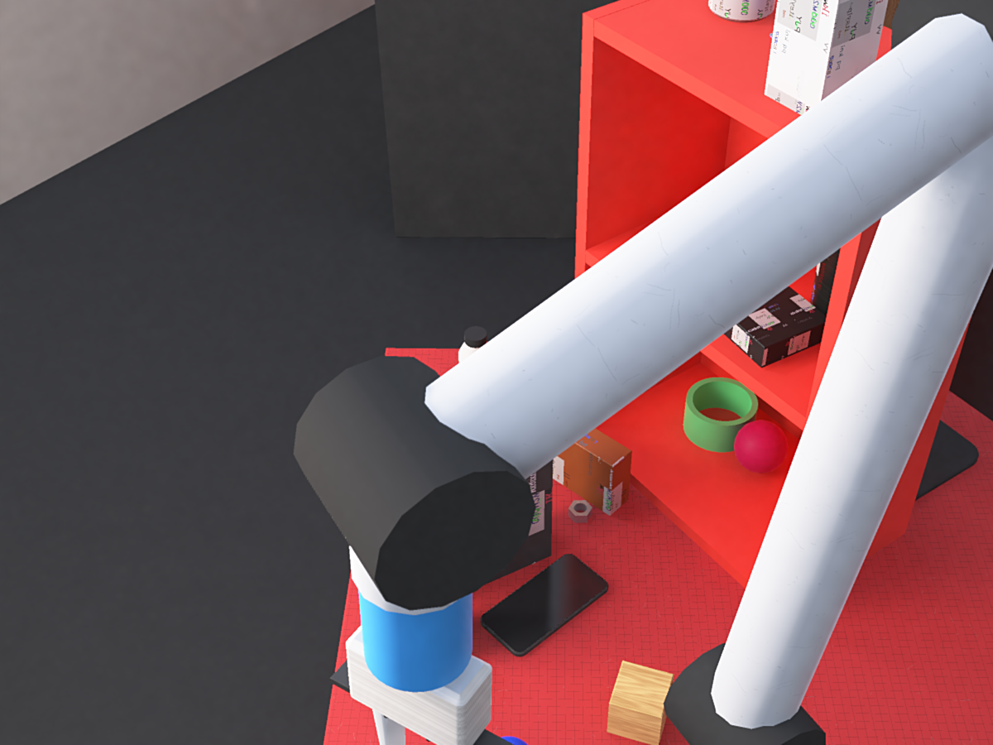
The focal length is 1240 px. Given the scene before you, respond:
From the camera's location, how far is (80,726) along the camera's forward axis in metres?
2.240

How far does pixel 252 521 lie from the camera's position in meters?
2.600

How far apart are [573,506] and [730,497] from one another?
0.195 m

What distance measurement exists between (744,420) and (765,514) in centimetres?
12.8

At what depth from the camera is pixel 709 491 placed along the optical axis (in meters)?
1.548

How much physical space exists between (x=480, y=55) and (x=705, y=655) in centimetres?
215.5

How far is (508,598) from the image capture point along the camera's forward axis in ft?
4.726

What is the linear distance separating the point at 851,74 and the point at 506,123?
2.074 m

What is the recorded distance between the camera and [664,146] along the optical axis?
56.20 inches

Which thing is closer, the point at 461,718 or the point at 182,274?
the point at 461,718

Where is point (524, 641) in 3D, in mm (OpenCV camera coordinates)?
(31, 303, 1396)

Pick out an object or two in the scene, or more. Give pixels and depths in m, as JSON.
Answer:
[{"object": "nut", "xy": [580, 507], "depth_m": 1.548}, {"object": "phone", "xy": [544, 604], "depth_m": 1.433}]

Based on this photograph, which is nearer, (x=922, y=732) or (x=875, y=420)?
(x=875, y=420)

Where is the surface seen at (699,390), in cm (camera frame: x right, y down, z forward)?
(26.8, 2.3, 162.7)

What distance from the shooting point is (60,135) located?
3.579 meters

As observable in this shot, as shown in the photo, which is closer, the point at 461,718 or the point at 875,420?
the point at 461,718

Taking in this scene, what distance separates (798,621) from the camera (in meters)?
0.966

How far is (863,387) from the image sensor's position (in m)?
0.838
